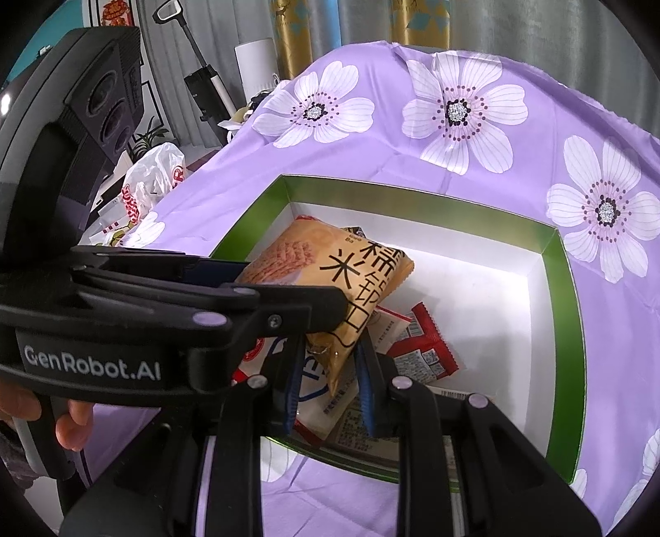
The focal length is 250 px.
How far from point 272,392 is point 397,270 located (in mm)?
82

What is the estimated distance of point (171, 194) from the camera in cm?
36.7

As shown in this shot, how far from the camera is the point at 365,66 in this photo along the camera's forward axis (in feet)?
1.203

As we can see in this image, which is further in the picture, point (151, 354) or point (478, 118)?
point (478, 118)

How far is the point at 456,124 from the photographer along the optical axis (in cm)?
32.5

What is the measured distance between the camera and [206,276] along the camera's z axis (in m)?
0.125

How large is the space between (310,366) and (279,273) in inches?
2.00

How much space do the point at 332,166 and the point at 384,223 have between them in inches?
6.71

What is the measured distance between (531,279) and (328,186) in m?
0.220

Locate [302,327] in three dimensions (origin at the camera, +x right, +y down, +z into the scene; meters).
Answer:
(-0.010, 0.020, 0.084)

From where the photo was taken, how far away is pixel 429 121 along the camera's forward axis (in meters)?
0.346

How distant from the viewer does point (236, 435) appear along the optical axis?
0.052 metres

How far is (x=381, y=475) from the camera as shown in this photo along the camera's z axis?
0.079 m

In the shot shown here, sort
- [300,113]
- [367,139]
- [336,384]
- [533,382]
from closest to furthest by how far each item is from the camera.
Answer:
[336,384]
[533,382]
[367,139]
[300,113]

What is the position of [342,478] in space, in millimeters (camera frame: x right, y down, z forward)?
(7, 141, 129)

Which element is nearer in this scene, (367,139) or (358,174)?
(358,174)

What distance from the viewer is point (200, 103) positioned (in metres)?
0.917

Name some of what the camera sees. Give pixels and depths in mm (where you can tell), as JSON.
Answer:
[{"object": "yellow rice-cracker packet", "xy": [330, 264], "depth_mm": 116}, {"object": "plastic bag", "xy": [153, 182], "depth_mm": 576}, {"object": "open green box", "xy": [565, 351]}, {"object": "vacuum", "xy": [206, 87], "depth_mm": 857}]
